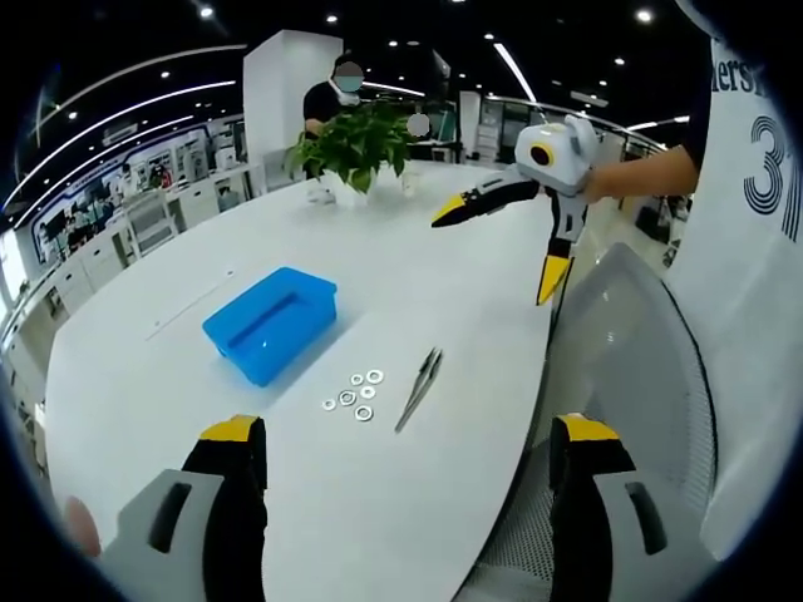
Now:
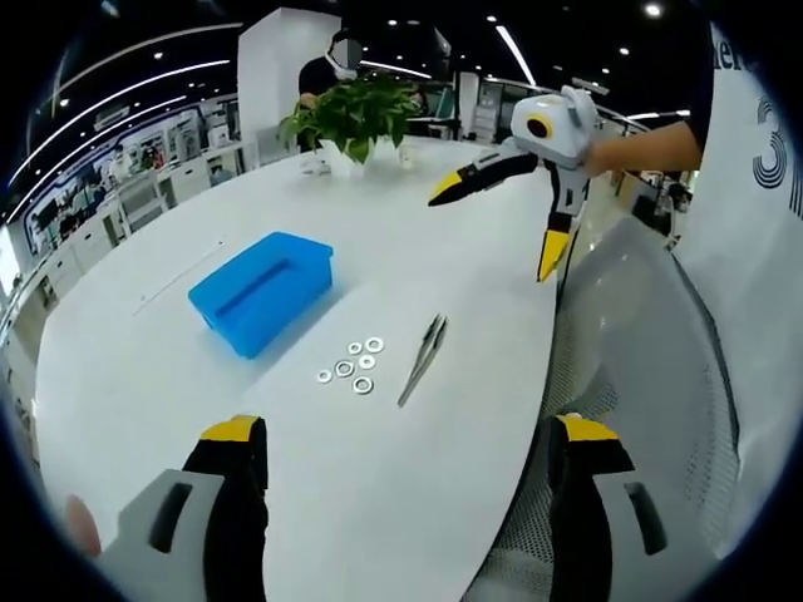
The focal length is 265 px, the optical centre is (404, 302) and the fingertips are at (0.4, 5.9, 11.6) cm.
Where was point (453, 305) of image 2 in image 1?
[450, 337]
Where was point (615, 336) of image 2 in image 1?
[609, 359]
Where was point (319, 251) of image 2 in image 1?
[324, 287]
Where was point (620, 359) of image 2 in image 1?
[612, 383]
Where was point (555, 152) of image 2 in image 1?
[556, 180]
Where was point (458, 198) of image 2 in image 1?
[460, 221]
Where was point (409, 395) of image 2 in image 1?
[406, 422]
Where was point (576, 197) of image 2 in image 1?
[575, 223]
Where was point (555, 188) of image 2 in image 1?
[555, 215]
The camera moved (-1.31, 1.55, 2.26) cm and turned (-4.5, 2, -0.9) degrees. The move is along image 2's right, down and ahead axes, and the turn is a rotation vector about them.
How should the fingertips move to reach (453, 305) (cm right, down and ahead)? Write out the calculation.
In image 1: (450, 337)
Lens distortion: small
Corrected for the turn = (450, 337) rotated by (4.5, -2, 0.9) degrees = (440, 317)
Shift in x = 440 - 453 = -13 px
Pixels from centre = 440 - 404 = 36 px
Depth = (focal length × move right - pixels from centre × move ahead) / shift = (265 × (-1.31) - 36 × 2.26) / (-13) = (-347.15 - 81.36) / (-13) = -428.51 / (-13) = 33.0 cm
Right of the camera = (x - centre x) × depth / focal length = (453 - 404) × 33.0 / 265 = 6.1 cm
Down from the camera = (y - centre y) × depth / focal length = (305 - 302) × 33.0 / 265 = 0.4 cm
From the fingertips = (right, down, depth) - fingertips = (6.1, 0.4, 33.0) - (0.4, 5.9, 11.6) = (5.7, -5.5, 21.4) cm
Between the fingers? no
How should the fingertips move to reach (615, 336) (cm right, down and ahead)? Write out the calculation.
In image 1: (609, 359)
Lens distortion: too large to triangulate
Estimated depth ≈ 23.3 cm
Right of the camera ≈ 24.4 cm
Down from the camera ≈ 4.0 cm
From the fingertips = (right, down, depth) - fingertips = (24.4, 4.0, 23.3) - (0.4, 5.9, 11.6) = (24.0, -1.9, 11.7) cm
Between the fingers? no
